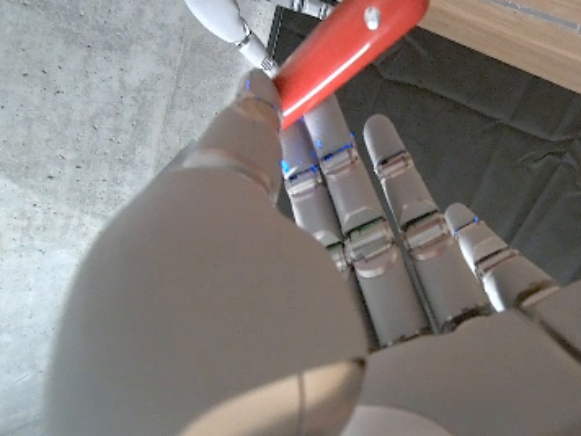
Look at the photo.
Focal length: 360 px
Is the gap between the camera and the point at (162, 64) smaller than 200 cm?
yes
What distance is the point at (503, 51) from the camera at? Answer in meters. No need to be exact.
Approximately 0.53 m.
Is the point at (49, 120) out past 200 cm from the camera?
no
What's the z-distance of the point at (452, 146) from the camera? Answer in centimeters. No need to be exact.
Close to 66 cm.
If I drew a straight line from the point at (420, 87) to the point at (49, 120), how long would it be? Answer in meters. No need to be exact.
About 0.77 m, straight-line.
